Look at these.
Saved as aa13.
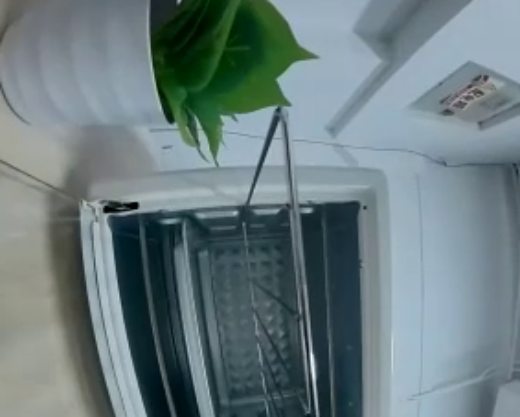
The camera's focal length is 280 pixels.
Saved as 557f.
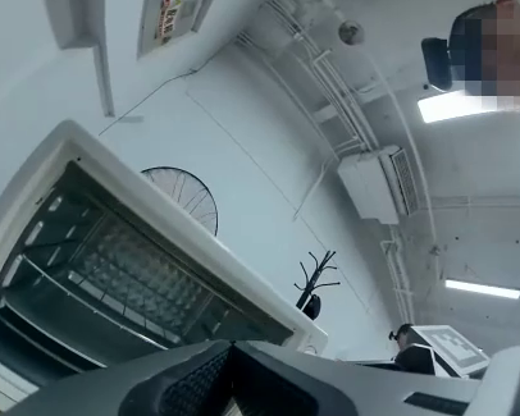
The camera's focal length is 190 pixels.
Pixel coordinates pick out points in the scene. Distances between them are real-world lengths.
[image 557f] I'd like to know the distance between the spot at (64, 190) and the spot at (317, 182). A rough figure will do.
roughly 2.38 m
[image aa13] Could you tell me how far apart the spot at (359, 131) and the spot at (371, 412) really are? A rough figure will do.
roughly 1.56 m
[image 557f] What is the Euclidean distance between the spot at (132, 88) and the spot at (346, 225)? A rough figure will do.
roughly 2.81 m
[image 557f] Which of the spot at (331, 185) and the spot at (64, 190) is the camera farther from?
the spot at (331, 185)
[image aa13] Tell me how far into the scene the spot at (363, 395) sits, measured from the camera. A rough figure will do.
roughly 0.22 m
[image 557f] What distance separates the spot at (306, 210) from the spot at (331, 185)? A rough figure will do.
roughly 0.58 m
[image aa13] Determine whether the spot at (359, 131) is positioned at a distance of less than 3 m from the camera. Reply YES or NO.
YES
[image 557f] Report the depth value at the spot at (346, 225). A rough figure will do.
roughly 2.66 m
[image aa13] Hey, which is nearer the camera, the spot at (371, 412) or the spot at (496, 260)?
the spot at (371, 412)
